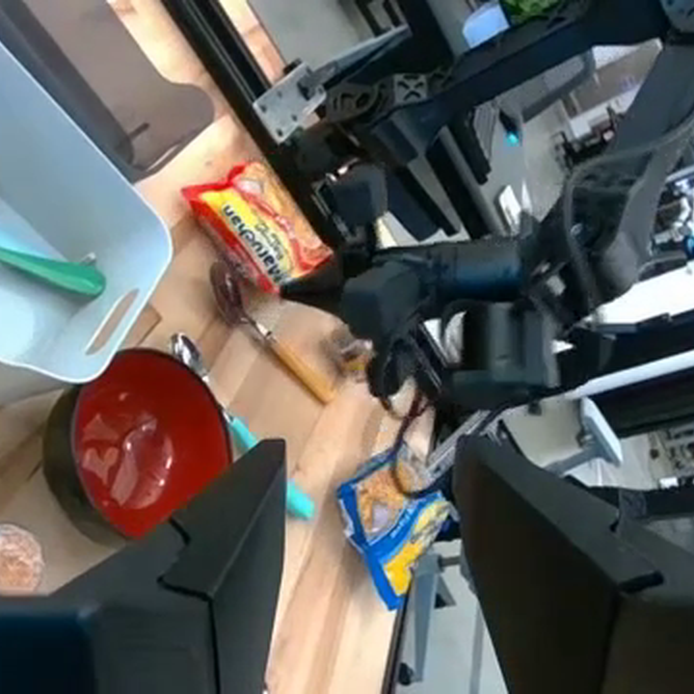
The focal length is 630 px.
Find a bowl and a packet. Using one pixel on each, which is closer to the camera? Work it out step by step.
Bowl: at (137, 432), depth ≈ 37.9 cm
Packet: at (268, 243), depth ≈ 56.5 cm
Depths: 37.9 < 56.5
Closer to the camera: bowl
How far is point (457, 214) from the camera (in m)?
1.184
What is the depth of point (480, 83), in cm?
56.8
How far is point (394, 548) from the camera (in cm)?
56.2
